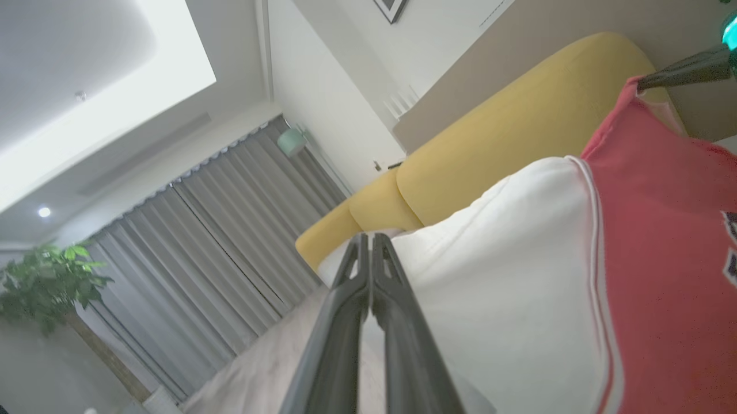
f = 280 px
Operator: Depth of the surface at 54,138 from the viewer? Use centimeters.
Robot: 209
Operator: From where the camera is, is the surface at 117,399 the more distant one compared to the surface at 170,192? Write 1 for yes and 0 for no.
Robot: 0
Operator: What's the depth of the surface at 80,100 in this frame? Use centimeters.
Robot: 201
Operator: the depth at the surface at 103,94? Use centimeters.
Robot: 209
